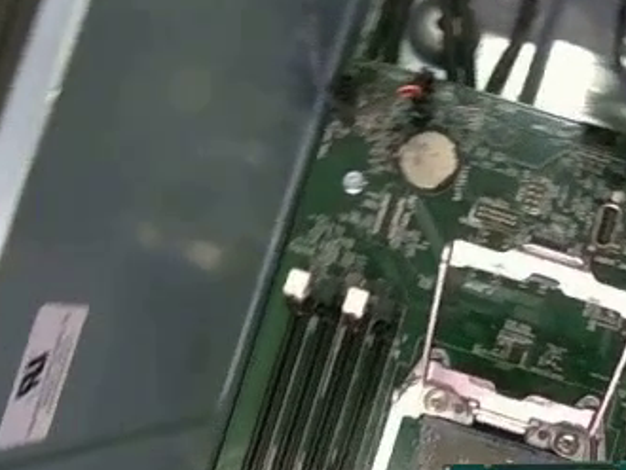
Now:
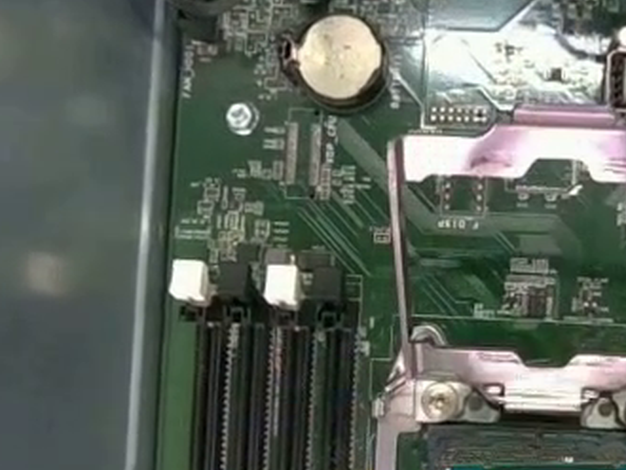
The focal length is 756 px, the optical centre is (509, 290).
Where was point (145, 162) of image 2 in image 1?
[285, 196]
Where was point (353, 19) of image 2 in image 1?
[444, 137]
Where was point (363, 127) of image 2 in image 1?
[431, 208]
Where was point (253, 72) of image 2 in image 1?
[368, 153]
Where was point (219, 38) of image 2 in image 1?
[351, 124]
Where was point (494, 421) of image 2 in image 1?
[468, 424]
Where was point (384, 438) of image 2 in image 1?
[393, 417]
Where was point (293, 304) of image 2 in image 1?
[359, 315]
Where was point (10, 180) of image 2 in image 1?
[221, 209]
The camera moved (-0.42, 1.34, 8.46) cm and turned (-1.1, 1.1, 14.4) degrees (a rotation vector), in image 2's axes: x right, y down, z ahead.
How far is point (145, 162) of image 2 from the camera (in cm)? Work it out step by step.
In image 1: (285, 196)
Lens distortion: small
Without the rotation = (285, 196) rotated by (1.1, -1.1, -14.4) degrees = (250, 242)
Parallax in x = 250 - 145 = 105 px
Pixels from centre = 250 - 509 = -259 px
Depth = (focal length * move right - pixels from centre * move ahead) / parallax = (756 * (-0.42) - (-259) * 8.46) / 105 = (-317.52 - (-2191.14)) / 105 = 1873.62 / 105 = 17.8 cm
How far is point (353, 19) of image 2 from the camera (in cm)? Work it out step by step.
In image 1: (444, 137)
Lens distortion: small
Without the rotation = (444, 137) rotated by (1.1, -1.1, -14.4) degrees = (391, 145)
Parallax in y = 145 - 19 = 126 px
Pixels from centre = 145 - 290 = -145 px
Depth = (focal length * move down - pixels from centre * move ahead) / parallax = (756 * 1.34 - (-145) * 8.46) / 126 = (1013.04 - (-1226.7)) / 126 = 2239.74 / 126 = 17.8 cm
